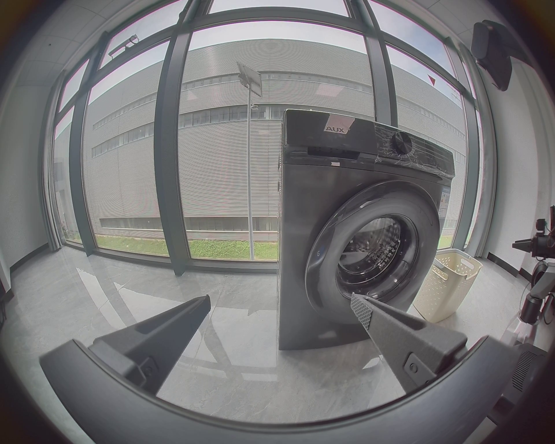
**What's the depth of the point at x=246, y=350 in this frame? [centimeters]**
51.6 centimeters

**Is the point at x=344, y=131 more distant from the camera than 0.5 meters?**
no

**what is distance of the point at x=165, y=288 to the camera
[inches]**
32.3 inches

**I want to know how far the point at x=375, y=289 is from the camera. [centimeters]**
44.9 centimeters

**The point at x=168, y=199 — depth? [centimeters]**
85.6 centimeters

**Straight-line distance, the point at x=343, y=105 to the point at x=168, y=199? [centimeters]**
132.5 centimeters

